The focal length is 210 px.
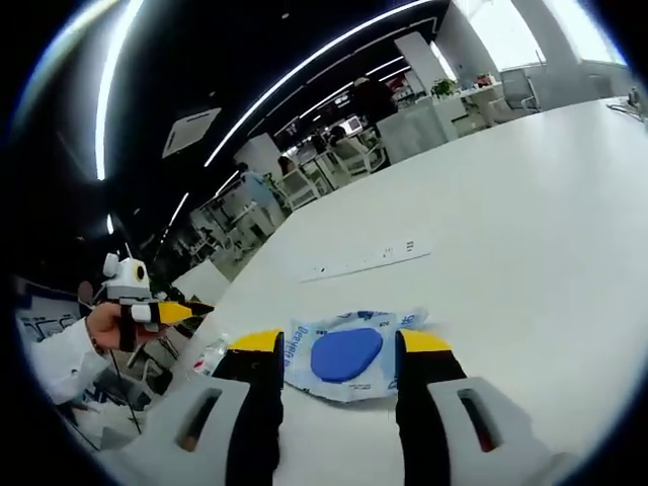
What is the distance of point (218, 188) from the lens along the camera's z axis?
485.6 cm

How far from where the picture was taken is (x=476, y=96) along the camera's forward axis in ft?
6.554

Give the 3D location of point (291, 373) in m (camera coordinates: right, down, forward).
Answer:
(-0.061, 0.191, 0.251)

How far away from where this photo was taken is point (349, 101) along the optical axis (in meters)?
2.819

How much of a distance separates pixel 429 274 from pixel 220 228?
5.561 m

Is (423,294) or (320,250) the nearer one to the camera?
(423,294)

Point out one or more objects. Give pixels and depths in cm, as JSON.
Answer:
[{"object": "power strip", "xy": [370, 260], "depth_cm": 39.5}]

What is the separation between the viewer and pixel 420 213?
427 mm

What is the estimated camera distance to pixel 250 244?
4.740 m

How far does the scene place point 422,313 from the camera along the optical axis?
202 mm

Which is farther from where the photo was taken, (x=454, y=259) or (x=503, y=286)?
(x=454, y=259)

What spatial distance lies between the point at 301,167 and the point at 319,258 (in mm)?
2645

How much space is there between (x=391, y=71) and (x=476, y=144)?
5372 mm

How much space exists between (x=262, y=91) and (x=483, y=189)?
14.102 ft

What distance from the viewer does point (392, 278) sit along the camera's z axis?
32.3 cm

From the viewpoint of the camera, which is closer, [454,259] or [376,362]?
[376,362]

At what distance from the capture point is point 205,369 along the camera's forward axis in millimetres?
298

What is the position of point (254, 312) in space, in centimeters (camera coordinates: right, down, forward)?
(-19.9, 18.9, 48.1)
